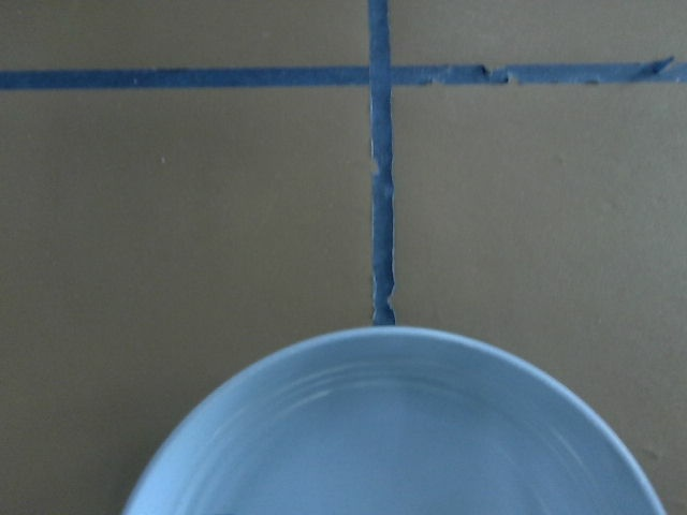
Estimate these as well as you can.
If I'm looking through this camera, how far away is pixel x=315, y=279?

21.7 cm.

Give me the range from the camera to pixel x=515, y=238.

21.9 cm.

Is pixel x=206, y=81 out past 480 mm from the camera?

No.

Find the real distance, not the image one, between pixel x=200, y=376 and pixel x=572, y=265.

16.7 cm.

